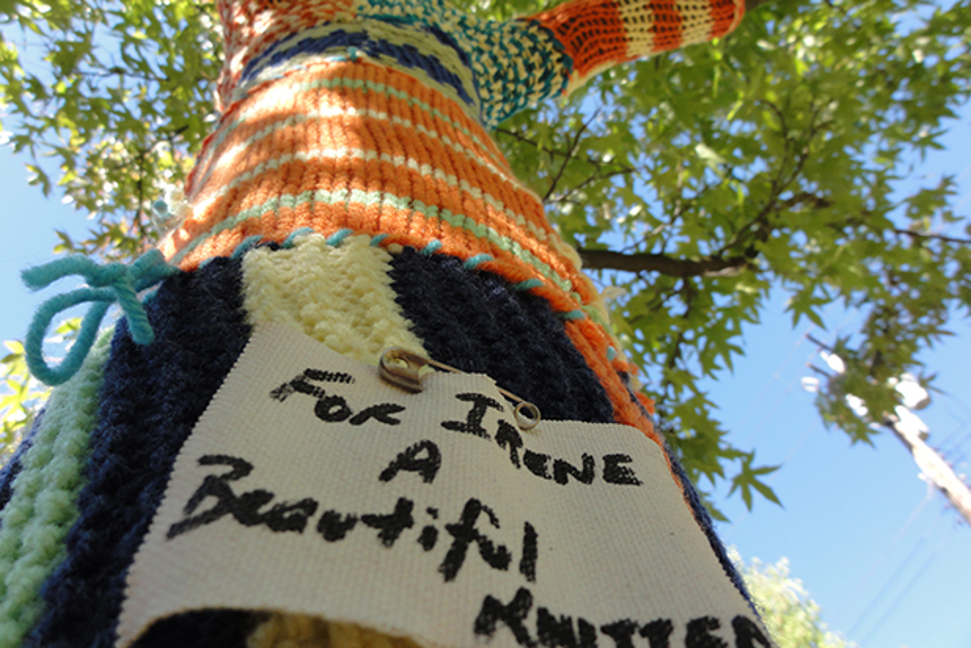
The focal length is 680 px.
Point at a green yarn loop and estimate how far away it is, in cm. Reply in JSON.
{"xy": [99, 299], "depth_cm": 21.1}
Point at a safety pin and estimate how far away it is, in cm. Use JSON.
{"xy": [410, 381], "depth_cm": 20.9}
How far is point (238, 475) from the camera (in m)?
0.16
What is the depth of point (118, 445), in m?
0.19
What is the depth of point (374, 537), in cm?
16.3
